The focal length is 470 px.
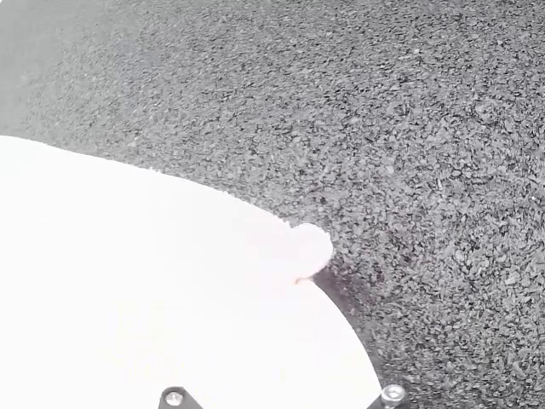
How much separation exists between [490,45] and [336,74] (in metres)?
0.052

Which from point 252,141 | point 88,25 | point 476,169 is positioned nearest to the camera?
point 476,169

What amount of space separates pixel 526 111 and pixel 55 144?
214mm

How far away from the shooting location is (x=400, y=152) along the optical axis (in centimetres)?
12.4

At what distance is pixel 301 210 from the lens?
132 mm

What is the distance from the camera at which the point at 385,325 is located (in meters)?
0.108

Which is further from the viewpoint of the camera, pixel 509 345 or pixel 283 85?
pixel 283 85

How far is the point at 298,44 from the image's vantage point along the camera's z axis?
0.521 ft

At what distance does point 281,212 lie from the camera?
134mm

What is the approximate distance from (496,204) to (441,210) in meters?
0.015

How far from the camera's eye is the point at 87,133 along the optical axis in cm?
20.5

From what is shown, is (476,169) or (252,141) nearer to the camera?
(476,169)

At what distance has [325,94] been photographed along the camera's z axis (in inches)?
5.67

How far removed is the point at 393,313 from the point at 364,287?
11mm

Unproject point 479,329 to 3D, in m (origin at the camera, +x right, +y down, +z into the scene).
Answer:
(0.046, 0.027, 0.096)

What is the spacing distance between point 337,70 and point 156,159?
2.92 inches

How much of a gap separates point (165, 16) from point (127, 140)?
76mm

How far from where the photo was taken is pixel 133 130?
0.608 ft

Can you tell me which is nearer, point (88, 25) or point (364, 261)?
point (364, 261)

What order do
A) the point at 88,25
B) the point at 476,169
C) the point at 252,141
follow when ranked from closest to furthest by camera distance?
1. the point at 476,169
2. the point at 252,141
3. the point at 88,25

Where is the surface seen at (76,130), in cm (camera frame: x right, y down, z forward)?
(-10.1, -4.1, 21.2)

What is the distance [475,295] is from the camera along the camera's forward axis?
10.0 cm

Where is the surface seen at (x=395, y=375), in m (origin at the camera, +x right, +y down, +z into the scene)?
(0.027, 0.038, 0.102)
